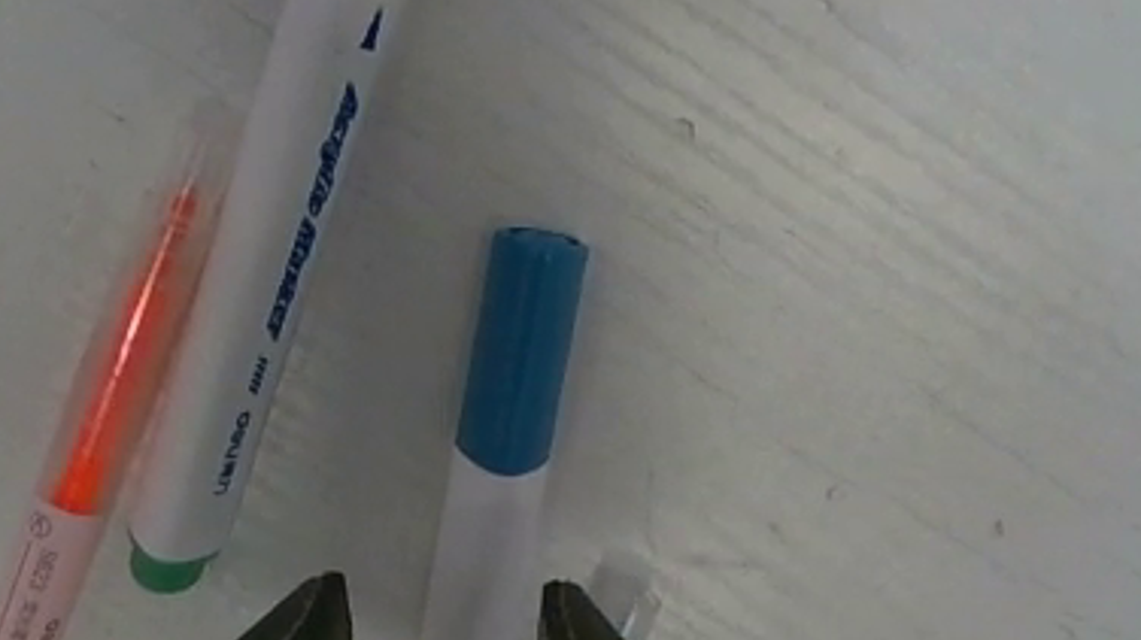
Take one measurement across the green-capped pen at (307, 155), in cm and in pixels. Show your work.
True size ≈ 1.3 cm
Edges: (245, 135), (346, 168)
Apparent size = √((346 - 245)² + (168 - 135)²) = 106 px
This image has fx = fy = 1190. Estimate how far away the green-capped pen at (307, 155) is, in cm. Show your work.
Depth = focal length × true size / apparent size = 1190 × 1.3 / 106 = 14.6 cm
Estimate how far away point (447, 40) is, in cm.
14.4
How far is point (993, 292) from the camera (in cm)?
15.6
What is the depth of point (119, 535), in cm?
16.9
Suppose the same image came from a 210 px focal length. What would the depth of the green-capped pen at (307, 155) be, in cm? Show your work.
Depth = focal length × true size / apparent size = 210 × 1.3 / 106 = 2.6 cm
